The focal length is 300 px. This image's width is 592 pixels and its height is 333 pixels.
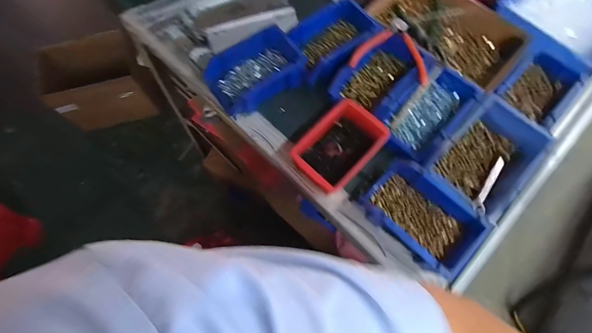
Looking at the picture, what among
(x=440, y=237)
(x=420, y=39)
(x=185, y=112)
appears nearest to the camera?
(x=440, y=237)

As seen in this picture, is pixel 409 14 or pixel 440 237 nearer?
pixel 440 237

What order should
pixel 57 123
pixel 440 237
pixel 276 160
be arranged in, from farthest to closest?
pixel 57 123 → pixel 276 160 → pixel 440 237

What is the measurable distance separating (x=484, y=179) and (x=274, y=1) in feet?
1.665

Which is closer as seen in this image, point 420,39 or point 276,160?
point 276,160

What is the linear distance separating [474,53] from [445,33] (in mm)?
70

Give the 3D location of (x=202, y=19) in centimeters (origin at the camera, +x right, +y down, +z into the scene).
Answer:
(-18.0, -28.3, 56.6)

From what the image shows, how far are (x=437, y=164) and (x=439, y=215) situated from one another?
0.085 meters

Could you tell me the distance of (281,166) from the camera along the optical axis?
20.60 inches

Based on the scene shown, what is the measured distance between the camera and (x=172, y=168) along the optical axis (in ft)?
4.461

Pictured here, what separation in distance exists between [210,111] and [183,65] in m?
0.263

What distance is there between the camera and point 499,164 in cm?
50.4

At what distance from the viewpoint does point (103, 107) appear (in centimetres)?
120.6

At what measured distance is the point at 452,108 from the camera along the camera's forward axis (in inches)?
20.89

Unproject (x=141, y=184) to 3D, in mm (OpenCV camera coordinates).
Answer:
(-699, 79, 1337)

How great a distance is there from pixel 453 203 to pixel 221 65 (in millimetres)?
439

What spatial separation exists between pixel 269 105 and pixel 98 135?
109.1cm

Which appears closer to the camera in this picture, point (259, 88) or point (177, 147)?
point (259, 88)

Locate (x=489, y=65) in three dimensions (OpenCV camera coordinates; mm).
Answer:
(372, -197, 590)

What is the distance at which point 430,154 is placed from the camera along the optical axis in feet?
1.578

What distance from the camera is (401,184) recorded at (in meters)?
0.488

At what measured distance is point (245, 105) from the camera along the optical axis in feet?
1.754

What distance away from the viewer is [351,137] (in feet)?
1.752
